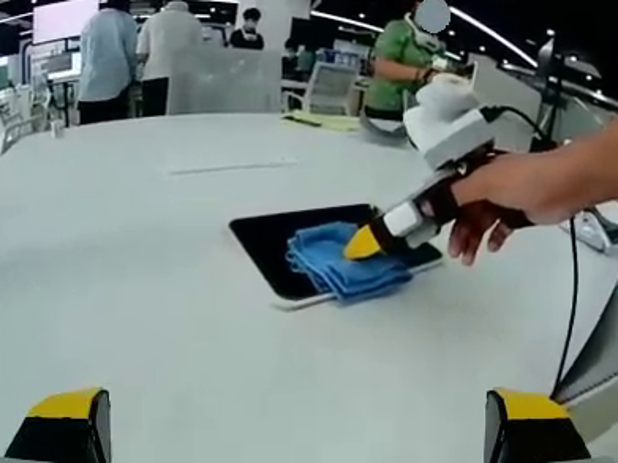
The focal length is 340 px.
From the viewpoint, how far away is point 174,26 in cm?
174.3

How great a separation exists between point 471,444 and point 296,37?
4477mm

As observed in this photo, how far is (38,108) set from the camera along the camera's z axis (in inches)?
137.31

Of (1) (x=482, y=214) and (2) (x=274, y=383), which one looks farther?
(1) (x=482, y=214)

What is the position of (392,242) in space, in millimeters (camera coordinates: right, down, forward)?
(77, 10, 302)

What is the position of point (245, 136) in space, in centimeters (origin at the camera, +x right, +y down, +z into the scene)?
(-16.2, -24.8, 83.7)

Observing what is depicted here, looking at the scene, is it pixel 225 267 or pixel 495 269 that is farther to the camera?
pixel 495 269

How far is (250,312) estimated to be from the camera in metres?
0.282

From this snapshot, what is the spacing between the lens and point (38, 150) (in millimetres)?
642

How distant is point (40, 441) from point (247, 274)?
0.275 metres

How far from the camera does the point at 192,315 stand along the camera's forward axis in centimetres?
26.6

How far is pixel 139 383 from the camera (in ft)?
0.643

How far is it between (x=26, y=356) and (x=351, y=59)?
573.4 cm

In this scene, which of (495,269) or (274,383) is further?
(495,269)

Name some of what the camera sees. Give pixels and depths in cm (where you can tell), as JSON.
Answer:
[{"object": "mirror", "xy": [277, 237]}, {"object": "cloth", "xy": [340, 259], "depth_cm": 33.7}, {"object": "counter", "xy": [158, 335], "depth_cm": 23.9}]

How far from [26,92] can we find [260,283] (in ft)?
16.894

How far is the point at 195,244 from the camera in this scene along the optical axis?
0.364 metres

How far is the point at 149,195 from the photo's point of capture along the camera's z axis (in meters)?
0.463
